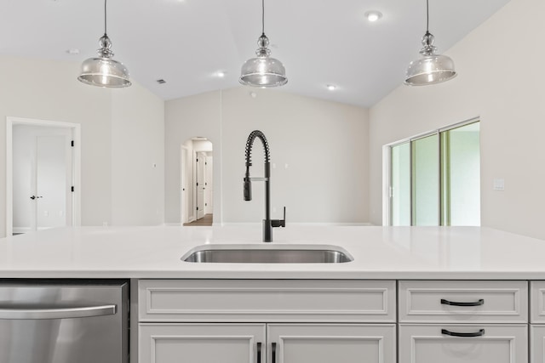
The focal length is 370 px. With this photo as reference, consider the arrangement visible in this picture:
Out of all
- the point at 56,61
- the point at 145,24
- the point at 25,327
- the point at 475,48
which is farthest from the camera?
the point at 56,61

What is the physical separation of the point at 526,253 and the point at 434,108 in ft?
12.7

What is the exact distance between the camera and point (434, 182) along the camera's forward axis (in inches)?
192

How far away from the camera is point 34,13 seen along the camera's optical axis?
13.8ft

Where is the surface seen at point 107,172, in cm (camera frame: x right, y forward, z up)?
(-274, 612, 16)

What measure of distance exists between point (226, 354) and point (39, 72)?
5.87m

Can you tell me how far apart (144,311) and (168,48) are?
5.26 m

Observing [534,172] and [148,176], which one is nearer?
[534,172]

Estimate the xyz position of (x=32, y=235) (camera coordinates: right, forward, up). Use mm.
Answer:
(-1212, 1862, -276)

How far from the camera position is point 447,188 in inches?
178

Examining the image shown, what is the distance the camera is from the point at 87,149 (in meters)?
5.97

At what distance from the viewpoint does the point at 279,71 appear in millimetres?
2076

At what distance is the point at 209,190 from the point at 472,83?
10.5m

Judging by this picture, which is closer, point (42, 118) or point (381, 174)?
point (42, 118)

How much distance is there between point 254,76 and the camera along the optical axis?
2.28 meters

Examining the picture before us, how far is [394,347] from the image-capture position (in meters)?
1.15

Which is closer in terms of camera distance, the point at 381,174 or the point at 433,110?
the point at 433,110

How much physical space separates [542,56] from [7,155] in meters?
6.29

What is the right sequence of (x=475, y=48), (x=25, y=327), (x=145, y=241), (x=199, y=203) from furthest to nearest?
(x=199, y=203) → (x=475, y=48) → (x=145, y=241) → (x=25, y=327)

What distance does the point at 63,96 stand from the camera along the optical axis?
5707mm

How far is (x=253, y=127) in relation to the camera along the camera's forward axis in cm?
847

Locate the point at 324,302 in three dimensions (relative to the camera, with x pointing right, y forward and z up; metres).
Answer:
(0.17, 1.16, -0.38)

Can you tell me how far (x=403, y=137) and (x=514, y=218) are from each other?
126 inches
